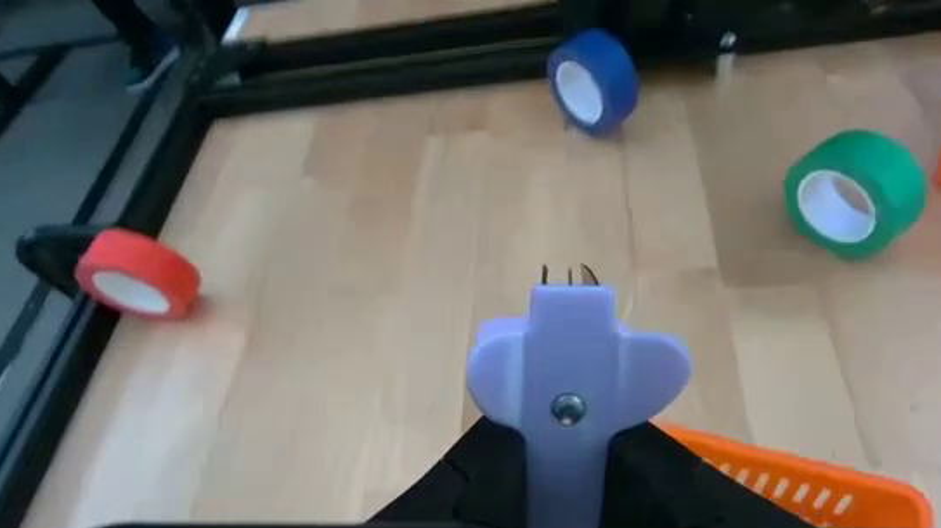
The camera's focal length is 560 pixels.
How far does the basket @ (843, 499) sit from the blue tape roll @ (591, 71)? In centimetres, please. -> It comes to 27.3 cm.
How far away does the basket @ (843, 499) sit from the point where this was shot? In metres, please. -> The basket @ (843, 499) sits about 0.202 m away.
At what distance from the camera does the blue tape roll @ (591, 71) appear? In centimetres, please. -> 35.0 cm, roughly.
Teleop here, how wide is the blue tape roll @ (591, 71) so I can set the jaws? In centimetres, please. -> 5.5 cm, roughly.
